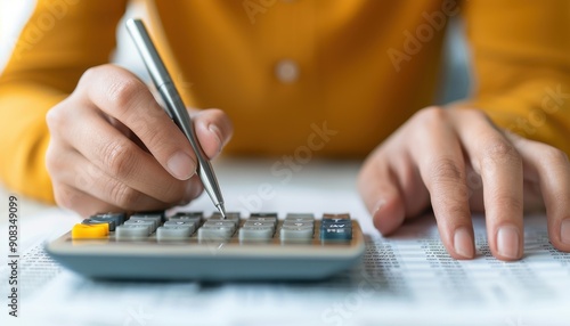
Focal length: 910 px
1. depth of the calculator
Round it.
Depth: 41 cm.
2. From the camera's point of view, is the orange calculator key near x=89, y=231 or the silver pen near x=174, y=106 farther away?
The silver pen, I'd say.
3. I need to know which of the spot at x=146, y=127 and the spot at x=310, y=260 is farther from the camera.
The spot at x=146, y=127.
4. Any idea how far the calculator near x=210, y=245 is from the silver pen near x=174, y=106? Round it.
Best guess: 12 cm.
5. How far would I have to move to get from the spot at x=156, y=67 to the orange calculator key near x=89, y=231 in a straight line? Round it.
My estimate is 12 cm.
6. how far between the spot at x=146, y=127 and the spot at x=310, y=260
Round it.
They're about 14 cm apart.
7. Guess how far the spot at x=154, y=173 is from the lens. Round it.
The depth is 51 cm.
